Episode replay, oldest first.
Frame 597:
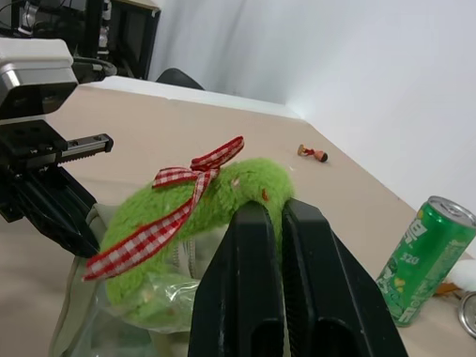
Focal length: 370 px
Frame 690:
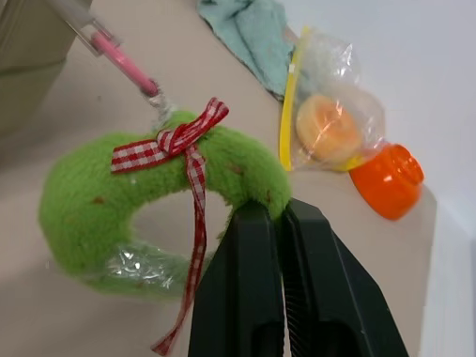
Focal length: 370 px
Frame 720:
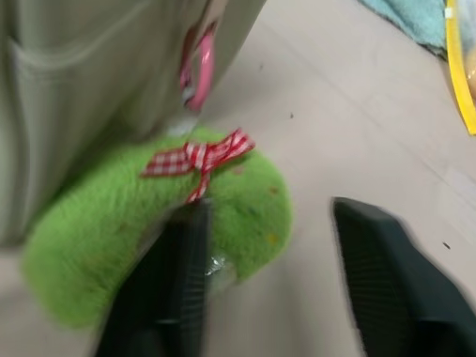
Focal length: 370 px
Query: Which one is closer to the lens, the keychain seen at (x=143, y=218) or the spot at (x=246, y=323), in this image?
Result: The keychain seen at (x=143, y=218).
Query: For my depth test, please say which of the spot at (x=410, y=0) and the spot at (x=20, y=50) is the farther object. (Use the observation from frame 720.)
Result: The spot at (x=410, y=0).
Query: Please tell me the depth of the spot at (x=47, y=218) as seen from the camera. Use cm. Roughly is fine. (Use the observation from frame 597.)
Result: ~20cm.
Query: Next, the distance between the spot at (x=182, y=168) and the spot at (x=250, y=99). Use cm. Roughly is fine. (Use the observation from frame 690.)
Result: ~32cm.
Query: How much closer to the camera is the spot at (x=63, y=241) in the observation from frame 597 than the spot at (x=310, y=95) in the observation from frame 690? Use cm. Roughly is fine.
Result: 22cm.
